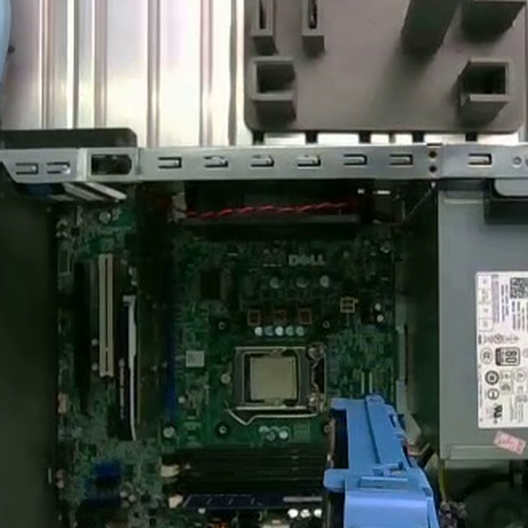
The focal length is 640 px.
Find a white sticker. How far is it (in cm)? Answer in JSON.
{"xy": [517, 304], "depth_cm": 31.6}
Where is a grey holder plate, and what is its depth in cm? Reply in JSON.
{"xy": [339, 63], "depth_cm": 46.6}
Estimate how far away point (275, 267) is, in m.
0.456
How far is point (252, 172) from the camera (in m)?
0.300
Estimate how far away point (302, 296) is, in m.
0.456
